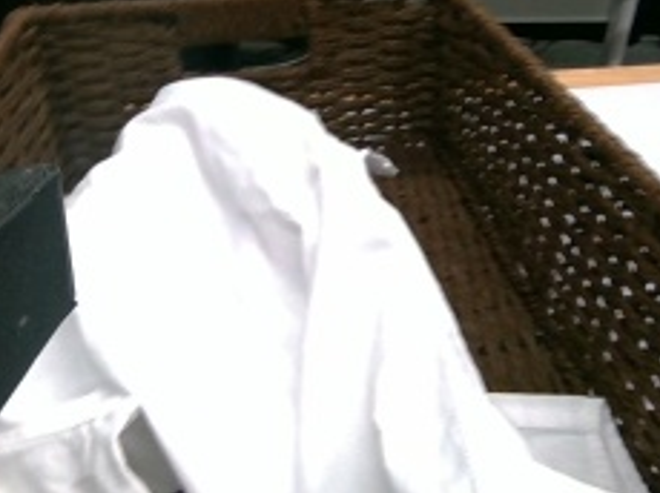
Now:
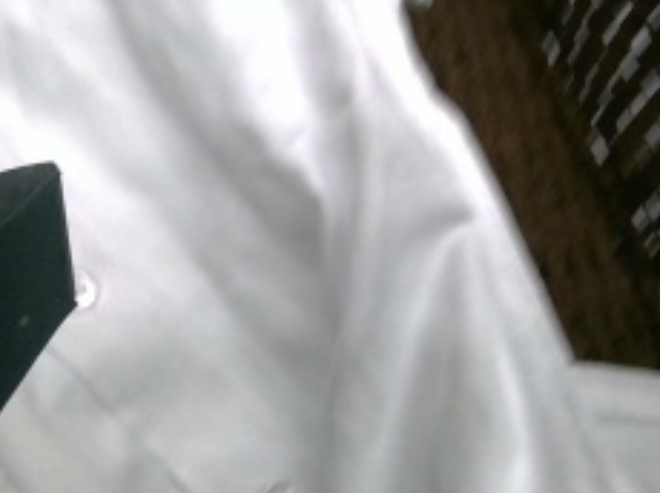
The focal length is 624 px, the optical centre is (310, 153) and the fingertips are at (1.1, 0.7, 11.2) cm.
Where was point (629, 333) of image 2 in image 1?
[549, 386]
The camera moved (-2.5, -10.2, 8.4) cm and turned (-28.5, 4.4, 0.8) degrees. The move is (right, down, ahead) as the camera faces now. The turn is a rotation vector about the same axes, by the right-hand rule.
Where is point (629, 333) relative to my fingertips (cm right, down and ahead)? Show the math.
Match in image 1: (549, 386)
Lens distortion: small
With the camera's turn undone = (549, 386) rotated by (28.5, -4.4, -0.8) degrees = (485, 60)
Disparity in y = 60 − 333 = -273 px
Pixels from centre = 60 − 153 = -93 px
Depth = (focal length × move down − pixels from centre × move ahead) / disparity = (624 × (-10.2) − (-93) × 8.4) / (-273) = (-6364.8 − (-781.2)) / (-273) = -5583.6 / (-273) = 20.5 cm
Right of the camera = (x − centre x) × depth / focal length = (629 − 310) × 20.5 / 624 = 10.5 cm
Down from the camera = (y − centre y) × depth / focal length = (333 − 153) × 20.5 / 624 = 5.9 cm
From the fingertips = (right, down, depth) − fingertips = (10.5, 5.9, 20.5) − (1.1, 0.7, 11.2) = (9.4, 5.2, 9.3) cm
Between the fingers? no
